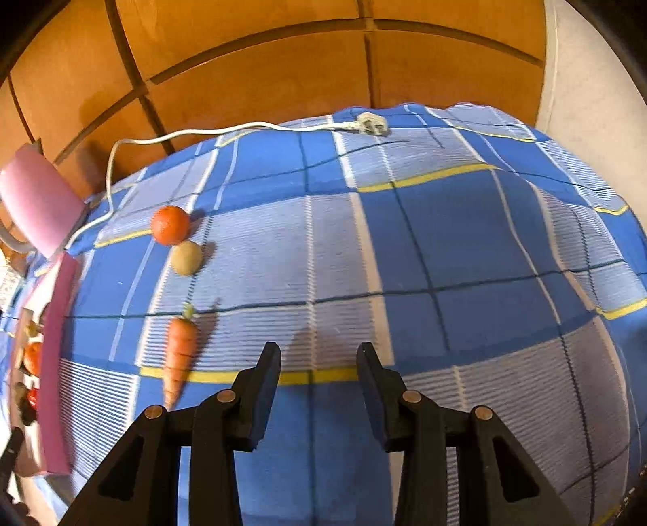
**Question:** which of the blue checked tablecloth at column 445, row 251 and the carrot at column 179, row 353 does the camera see from farther away
**Answer:** the blue checked tablecloth

**Question:** Report the point-to-point distance between the blue checked tablecloth at column 445, row 251 and pixel column 318, row 337.
**Answer:** around 0.106 m

**Question:** I need to know: is pixel column 135, row 202 nearer the camera than the small yellow-brown fruit at column 186, row 257 is? (yes/no)
**Answer:** no

**Question:** Please determine whether pixel column 390, row 240 is closer to the camera than pixel column 318, row 337. (yes/no)
**Answer:** no

**Question:** In this picture, how far from the camera is pixel column 208, row 189?
**Answer:** around 0.253 m

**Question:** Tell me if pixel column 218, row 173 is farther away than pixel column 512, row 345. (yes/no)
**Answer:** yes

**Question:** Find the depth of pixel column 169, row 213.
**Answer:** around 0.192 m

